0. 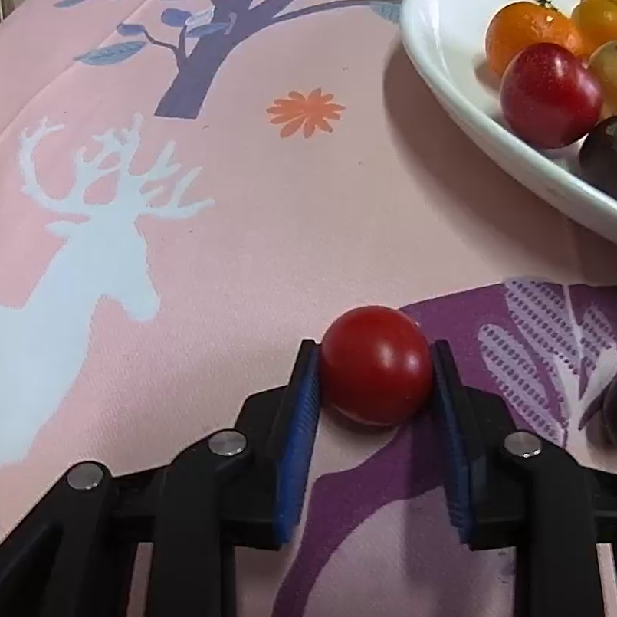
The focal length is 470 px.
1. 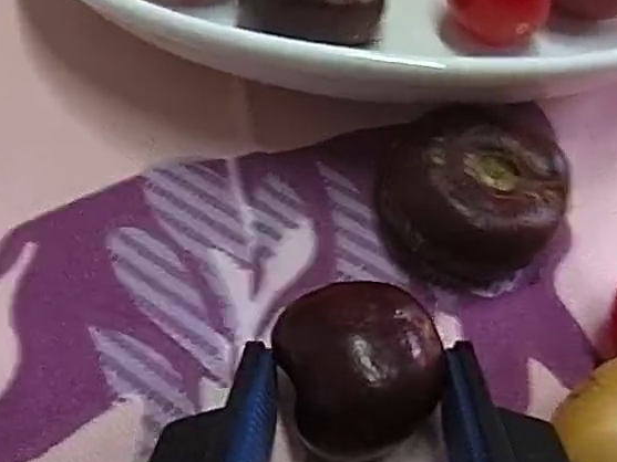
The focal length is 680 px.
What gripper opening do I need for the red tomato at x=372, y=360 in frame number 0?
approximately 26 millimetres
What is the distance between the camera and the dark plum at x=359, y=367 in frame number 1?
approximately 110 millimetres
